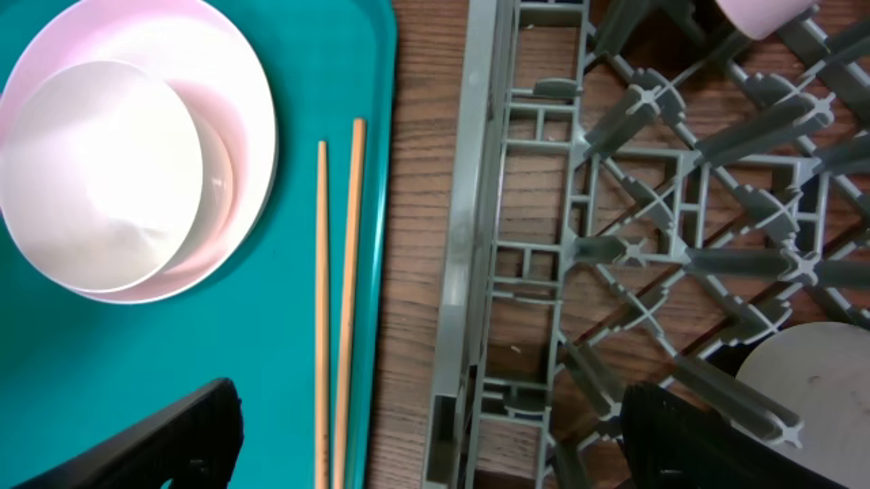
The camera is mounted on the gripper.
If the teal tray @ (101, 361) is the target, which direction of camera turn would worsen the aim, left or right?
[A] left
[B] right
B
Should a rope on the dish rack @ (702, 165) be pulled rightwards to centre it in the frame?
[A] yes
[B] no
B
